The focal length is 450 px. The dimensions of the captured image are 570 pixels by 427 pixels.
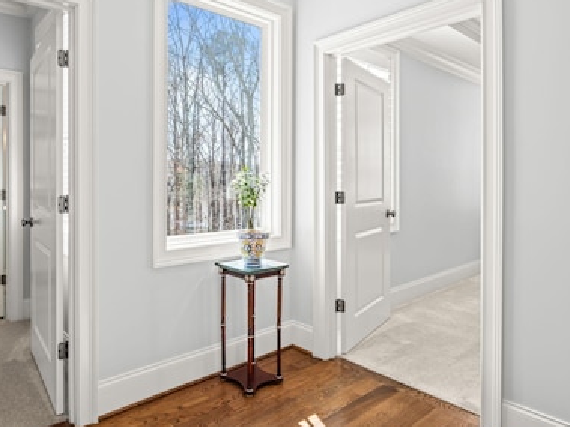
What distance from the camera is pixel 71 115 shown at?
79.3 inches

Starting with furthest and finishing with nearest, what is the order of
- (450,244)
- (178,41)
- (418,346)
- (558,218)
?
(450,244) → (418,346) → (178,41) → (558,218)

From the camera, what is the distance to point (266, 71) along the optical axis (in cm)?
306

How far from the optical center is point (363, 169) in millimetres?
3306

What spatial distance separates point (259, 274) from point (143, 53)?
1.34 metres

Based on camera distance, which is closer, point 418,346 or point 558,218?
point 558,218

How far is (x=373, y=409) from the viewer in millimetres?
2453

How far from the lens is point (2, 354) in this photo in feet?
9.53

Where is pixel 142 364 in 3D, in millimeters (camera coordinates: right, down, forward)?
(-778, 810, 2379)

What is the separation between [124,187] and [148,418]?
117 cm

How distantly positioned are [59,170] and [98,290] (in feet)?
2.05

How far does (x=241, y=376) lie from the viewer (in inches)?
105

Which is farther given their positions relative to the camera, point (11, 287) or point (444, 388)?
point (11, 287)

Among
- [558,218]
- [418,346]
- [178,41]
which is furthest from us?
[418,346]

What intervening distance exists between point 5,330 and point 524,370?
3.50 meters

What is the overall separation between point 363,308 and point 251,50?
201 cm

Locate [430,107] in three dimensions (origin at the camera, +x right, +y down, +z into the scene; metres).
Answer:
(1.47, -1.10, 4.76)

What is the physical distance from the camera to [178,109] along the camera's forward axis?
2.66m

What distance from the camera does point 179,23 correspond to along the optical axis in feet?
8.67

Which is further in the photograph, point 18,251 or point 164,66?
point 18,251

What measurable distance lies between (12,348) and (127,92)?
2100 millimetres

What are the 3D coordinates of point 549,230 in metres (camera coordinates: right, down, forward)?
(1.11, 0.07, 2.07)

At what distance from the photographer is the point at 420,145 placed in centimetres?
462
